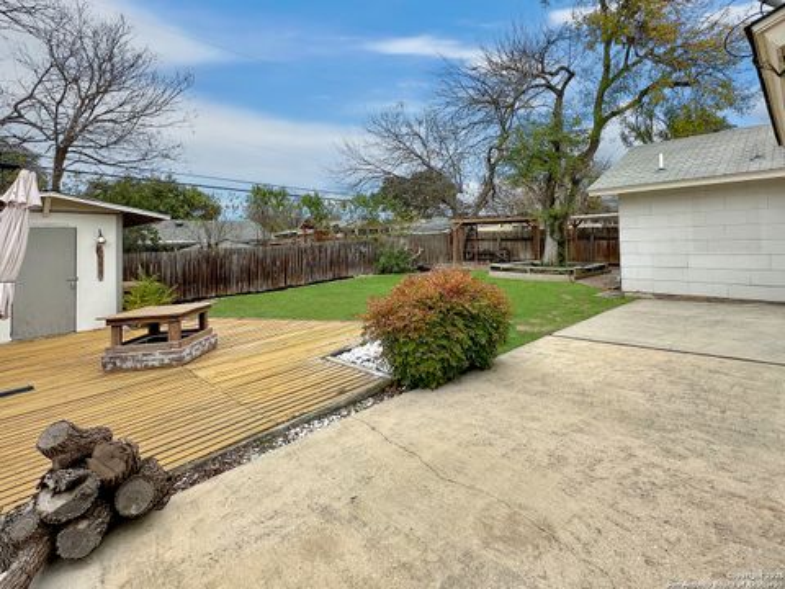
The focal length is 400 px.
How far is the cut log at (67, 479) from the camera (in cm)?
211.7
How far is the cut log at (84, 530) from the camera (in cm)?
203.5
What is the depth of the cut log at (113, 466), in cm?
226.0
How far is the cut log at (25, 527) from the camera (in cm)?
196.0
